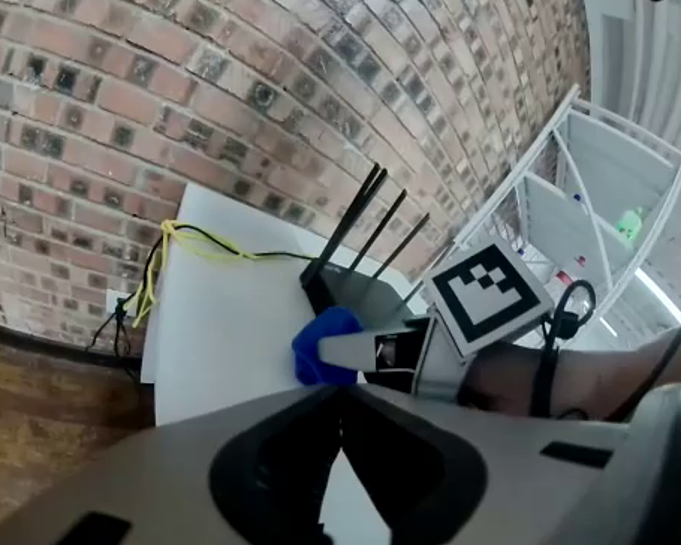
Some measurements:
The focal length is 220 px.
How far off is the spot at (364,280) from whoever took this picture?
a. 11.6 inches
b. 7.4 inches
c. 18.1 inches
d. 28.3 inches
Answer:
c
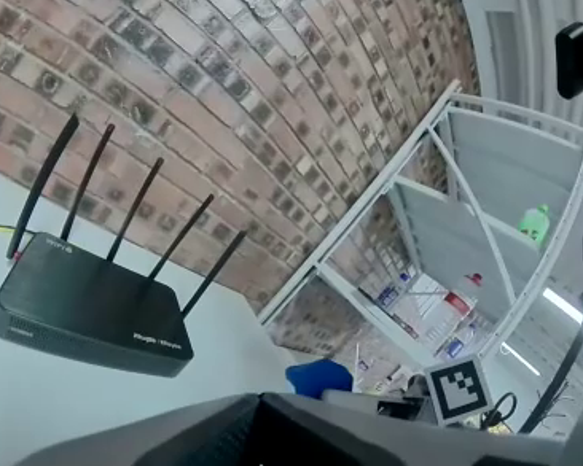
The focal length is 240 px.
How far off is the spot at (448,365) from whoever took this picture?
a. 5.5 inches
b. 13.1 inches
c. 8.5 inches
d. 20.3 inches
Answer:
c
